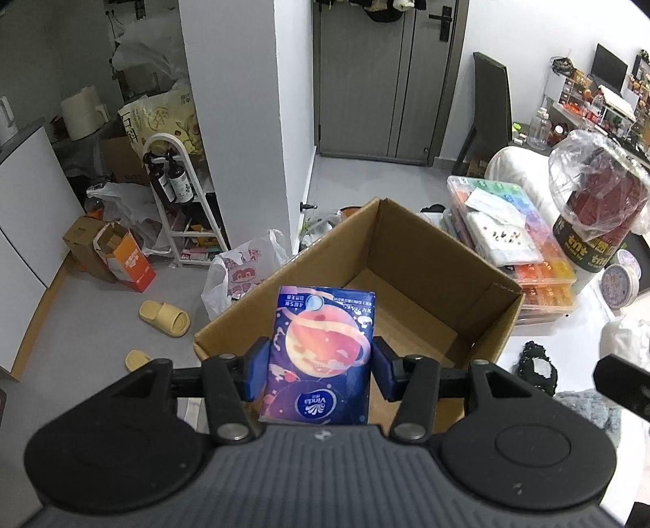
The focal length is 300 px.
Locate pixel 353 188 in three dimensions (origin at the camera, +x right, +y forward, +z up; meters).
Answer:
(0.175, 1.621, 0.455)

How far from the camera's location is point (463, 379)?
9.1 cm

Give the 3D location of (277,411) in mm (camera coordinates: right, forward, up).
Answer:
(-20, 129, -65)

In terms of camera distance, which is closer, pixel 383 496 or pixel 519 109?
pixel 383 496

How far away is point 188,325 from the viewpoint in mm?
1053

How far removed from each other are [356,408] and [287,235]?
1005 millimetres

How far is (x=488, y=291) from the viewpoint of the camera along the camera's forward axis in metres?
0.232

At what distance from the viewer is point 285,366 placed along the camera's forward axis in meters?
0.138

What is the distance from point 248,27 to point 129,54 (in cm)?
53.7

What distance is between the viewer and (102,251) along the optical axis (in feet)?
3.161

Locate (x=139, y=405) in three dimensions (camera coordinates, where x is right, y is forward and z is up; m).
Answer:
(-0.047, 0.062, -0.034)

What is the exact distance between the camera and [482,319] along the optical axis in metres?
0.251

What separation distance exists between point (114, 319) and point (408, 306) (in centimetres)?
125.6

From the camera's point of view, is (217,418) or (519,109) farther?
(519,109)

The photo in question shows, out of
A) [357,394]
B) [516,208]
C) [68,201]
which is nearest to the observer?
[357,394]

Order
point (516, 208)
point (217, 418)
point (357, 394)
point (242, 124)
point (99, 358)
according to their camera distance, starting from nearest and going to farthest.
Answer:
point (217, 418) → point (357, 394) → point (516, 208) → point (242, 124) → point (99, 358)

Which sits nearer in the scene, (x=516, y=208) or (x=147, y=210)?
(x=516, y=208)

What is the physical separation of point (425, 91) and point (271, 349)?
5.816ft

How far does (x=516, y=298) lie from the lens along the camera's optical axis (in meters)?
0.210

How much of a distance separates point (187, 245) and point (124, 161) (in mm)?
579

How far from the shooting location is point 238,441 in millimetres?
56

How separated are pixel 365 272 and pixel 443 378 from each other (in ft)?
0.798

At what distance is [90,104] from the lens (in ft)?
3.389
